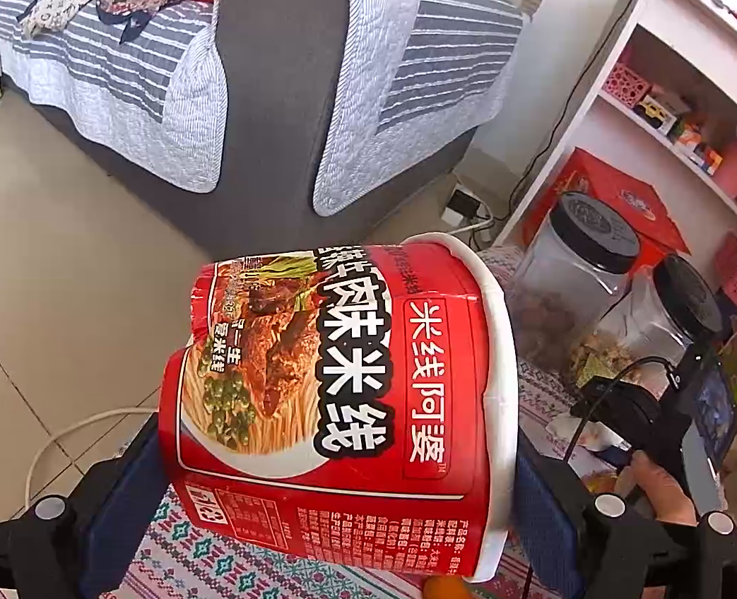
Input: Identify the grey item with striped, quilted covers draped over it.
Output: It is a sofa.
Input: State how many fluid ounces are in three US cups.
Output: 24 fluid ounces
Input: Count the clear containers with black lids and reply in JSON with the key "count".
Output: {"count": 2}
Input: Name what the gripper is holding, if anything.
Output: A red instant rice noodle cup
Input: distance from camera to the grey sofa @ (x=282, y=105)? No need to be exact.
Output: It's roughly 17 inches from the lens.
